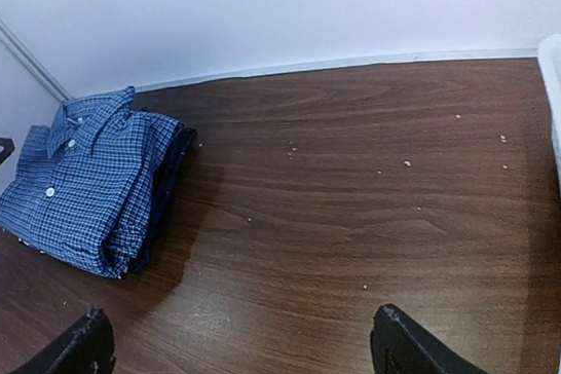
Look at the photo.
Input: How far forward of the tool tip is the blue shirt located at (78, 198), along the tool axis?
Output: 26.9 cm.
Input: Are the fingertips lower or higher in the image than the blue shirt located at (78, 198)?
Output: Lower.
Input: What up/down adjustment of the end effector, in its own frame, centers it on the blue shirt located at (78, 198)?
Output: Down by 13.0 cm.
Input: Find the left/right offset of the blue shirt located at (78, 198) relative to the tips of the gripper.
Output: Left by 19.6 cm.
